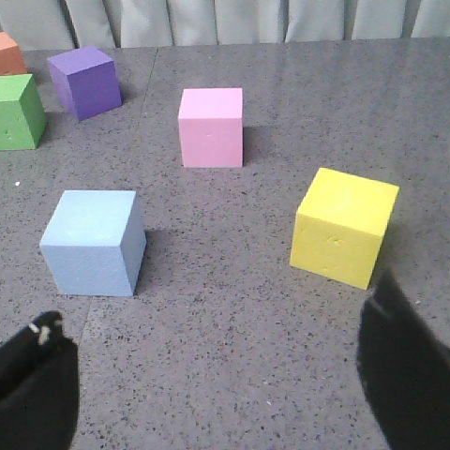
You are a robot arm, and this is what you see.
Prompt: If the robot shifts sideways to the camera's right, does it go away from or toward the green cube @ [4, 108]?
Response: Away from

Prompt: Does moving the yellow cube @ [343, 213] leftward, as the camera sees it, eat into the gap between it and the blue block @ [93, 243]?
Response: Yes

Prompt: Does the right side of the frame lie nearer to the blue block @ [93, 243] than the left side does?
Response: No

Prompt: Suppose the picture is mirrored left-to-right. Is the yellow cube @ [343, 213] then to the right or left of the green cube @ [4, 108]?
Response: Left

